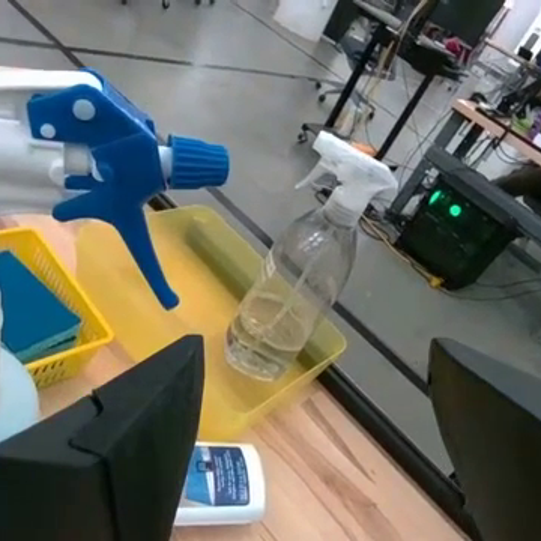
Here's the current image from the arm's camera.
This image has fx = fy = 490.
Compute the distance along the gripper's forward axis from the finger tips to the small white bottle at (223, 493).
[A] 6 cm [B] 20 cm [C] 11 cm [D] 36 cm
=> B
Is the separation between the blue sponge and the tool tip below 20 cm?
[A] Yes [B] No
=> B
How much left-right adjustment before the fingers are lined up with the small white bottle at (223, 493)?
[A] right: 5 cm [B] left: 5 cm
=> B
